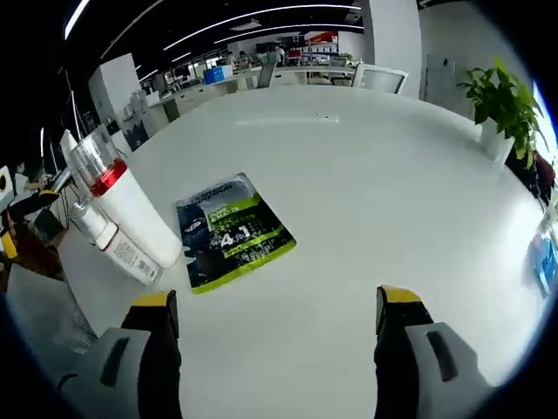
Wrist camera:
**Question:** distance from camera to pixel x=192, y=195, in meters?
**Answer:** 0.267 meters

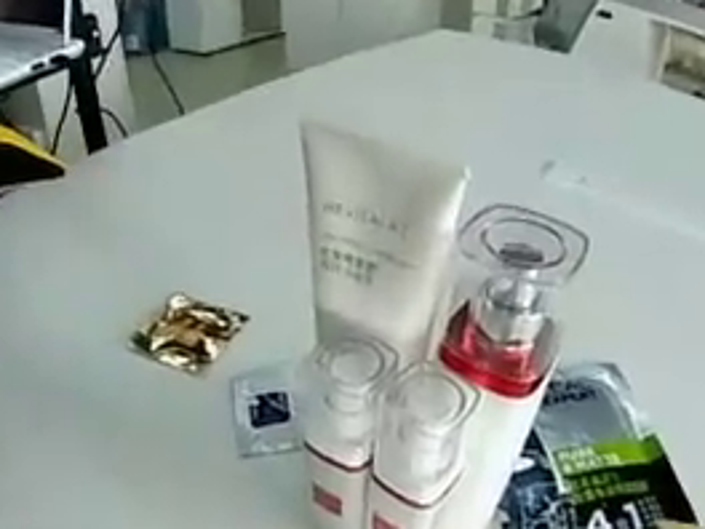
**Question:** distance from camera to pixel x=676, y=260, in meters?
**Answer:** 0.453 meters

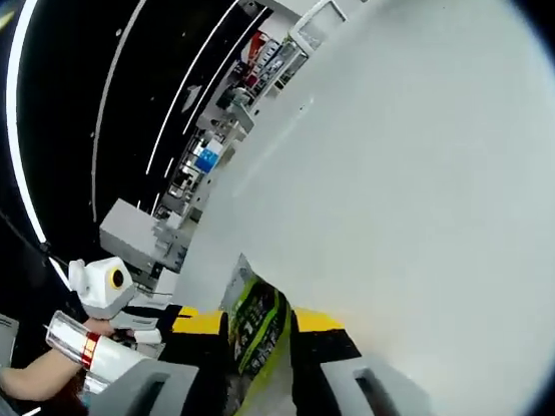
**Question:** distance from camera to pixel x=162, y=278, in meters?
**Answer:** 1.771 meters

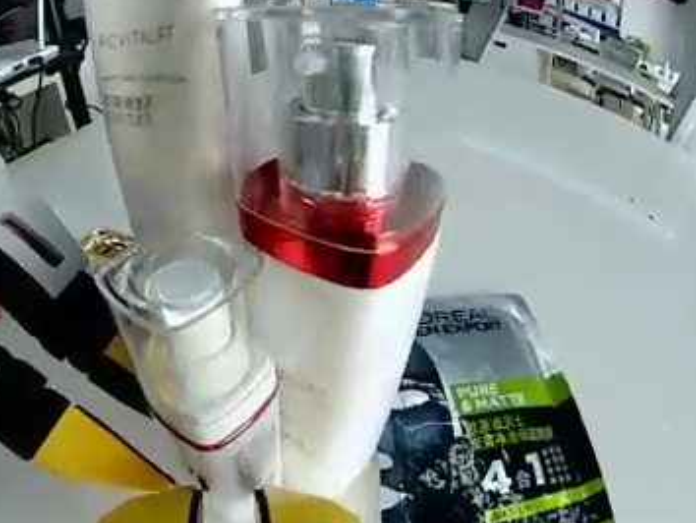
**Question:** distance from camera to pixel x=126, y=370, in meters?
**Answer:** 0.114 meters

